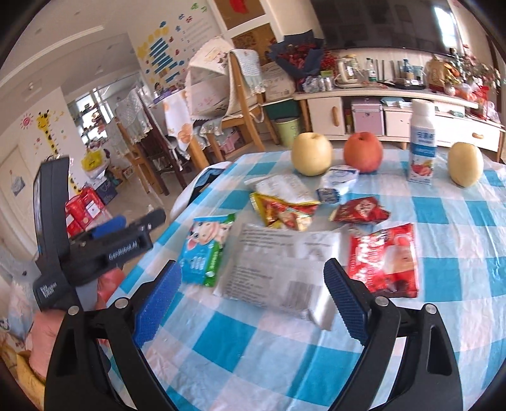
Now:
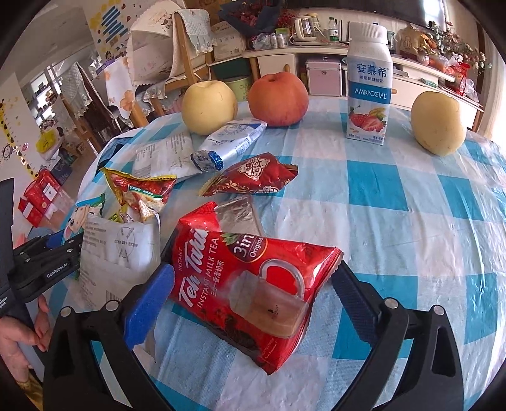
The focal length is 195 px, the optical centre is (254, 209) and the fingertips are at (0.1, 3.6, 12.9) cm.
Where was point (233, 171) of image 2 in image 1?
[352, 207]
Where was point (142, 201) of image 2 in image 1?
[299, 219]
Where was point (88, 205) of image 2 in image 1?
[217, 222]
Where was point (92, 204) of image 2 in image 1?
[222, 221]
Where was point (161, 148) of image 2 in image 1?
[279, 182]
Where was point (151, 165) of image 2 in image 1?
[279, 195]
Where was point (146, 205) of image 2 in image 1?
[301, 221]
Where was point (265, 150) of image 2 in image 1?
[361, 190]
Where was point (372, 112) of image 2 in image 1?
[425, 163]
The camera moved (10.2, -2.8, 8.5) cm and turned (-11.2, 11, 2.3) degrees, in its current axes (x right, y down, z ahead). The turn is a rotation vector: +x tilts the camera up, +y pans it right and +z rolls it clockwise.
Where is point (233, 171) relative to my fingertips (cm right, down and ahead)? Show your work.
In image 1: (352, 207)
Lens distortion: too large to triangulate
Depth ≈ 15.9 cm
Right of the camera = (x - centre x) · depth / focal length = (233 - 254) · 15.9 / 195 = -1.7 cm
Down from the camera = (y - centre y) · depth / focal length = (171 - 209) · 15.9 / 195 = -3.1 cm
From the fingertips = (right, down, depth) - fingertips = (-1.7, -3.1, 15.9) - (0.1, 3.6, 12.9) = (-1.8, -6.7, 3.0) cm
Between the fingers? no
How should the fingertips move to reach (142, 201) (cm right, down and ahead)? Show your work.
In image 1: (299, 219)
Lens distortion: too large to triangulate
Depth ≈ 14.1 cm
Right of the camera ≈ -9.2 cm
Down from the camera ≈ -0.6 cm
From the fingertips = (right, down, depth) - fingertips = (-9.2, -0.6, 14.1) - (0.1, 3.6, 12.9) = (-9.3, -4.2, 1.2) cm
Between the fingers? no
